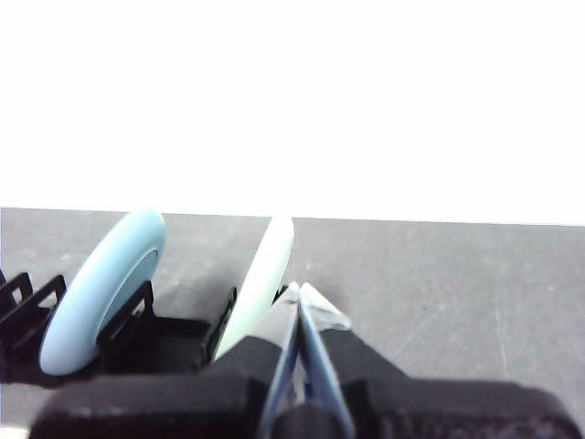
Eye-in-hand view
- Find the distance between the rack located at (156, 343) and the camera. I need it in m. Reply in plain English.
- From where the picture was taken, the rack located at (156, 343) is about 0.509 meters away.
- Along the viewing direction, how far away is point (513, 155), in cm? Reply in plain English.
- The camera sees point (513, 155) at a depth of 75.2 centimeters.
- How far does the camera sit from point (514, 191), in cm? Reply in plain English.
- The z-distance from the camera to point (514, 191) is 77.7 centimeters.
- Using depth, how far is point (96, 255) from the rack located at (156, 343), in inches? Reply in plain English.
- distance from point (96, 255) to the rack located at (156, 343) is roughly 7.4 inches
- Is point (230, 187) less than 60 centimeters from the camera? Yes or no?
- no
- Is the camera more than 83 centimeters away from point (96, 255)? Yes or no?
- no
